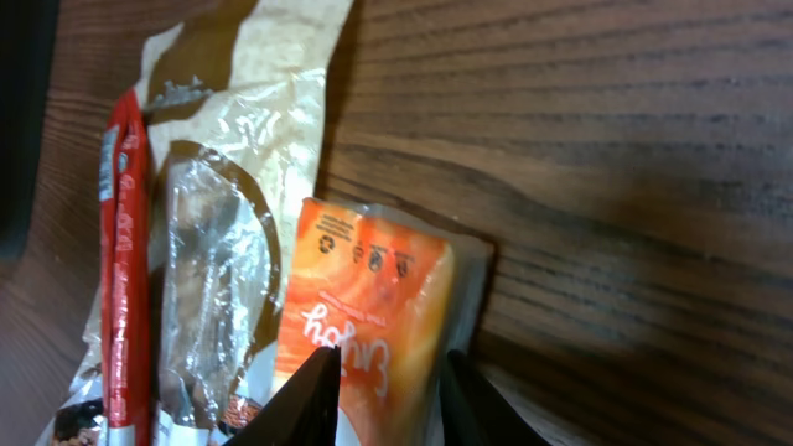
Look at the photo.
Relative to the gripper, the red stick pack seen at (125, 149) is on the left.
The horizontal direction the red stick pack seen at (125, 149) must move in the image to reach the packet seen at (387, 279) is right.
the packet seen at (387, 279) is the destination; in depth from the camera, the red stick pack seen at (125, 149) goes closer
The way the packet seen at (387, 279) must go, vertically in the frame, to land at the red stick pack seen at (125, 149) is up.
